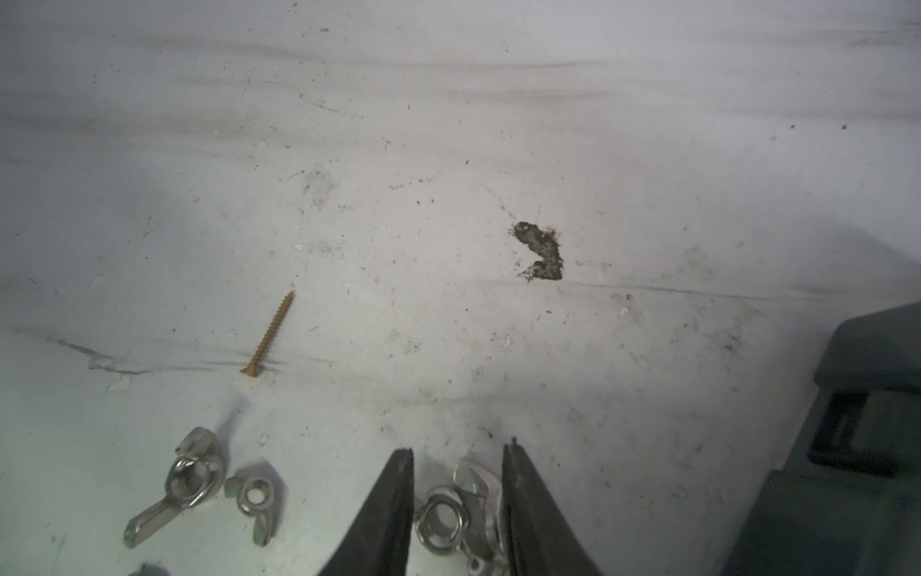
Question: How far must you still advance to be level with the brass screw at pixel column 247, row 370?
Options: 1.3 in | 1.9 in
Answer: 1.9 in

Question: Is the brass screw at pixel column 247, row 370 to your left, gripper-wise?
Options: Yes | No
Answer: Yes

